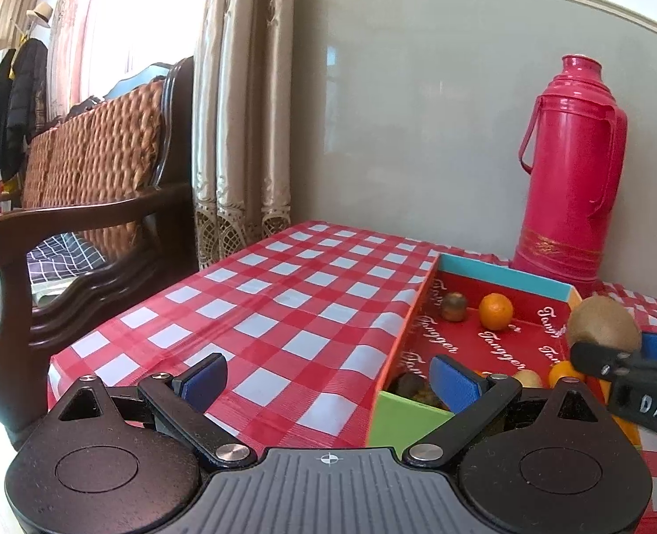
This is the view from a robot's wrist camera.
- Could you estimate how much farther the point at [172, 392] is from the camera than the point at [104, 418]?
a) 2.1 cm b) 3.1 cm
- a) 2.1 cm
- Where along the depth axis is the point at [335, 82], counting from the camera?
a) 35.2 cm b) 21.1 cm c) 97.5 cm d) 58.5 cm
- d) 58.5 cm
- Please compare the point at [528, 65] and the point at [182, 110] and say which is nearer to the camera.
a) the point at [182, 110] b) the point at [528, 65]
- b) the point at [528, 65]
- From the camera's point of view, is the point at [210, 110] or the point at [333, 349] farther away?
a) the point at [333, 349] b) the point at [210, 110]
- b) the point at [210, 110]
